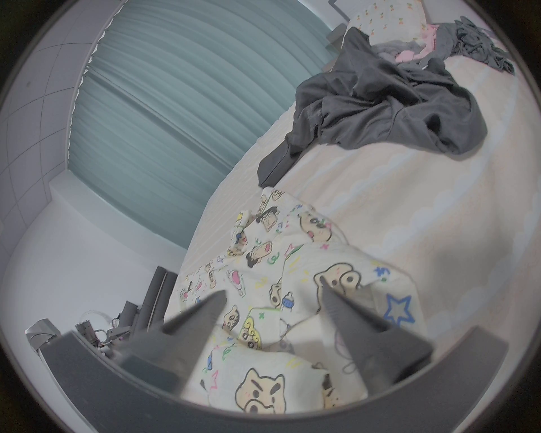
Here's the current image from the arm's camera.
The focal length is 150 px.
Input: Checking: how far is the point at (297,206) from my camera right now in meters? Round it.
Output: ~0.2 m
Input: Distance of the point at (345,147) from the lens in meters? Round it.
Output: ~0.2 m
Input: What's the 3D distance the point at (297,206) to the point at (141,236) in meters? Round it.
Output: ~2.5 m
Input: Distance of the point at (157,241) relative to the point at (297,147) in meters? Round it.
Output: ~2.5 m
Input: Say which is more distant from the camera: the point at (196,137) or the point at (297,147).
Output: The point at (196,137)
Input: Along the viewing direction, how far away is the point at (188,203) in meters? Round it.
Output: ~1.8 m
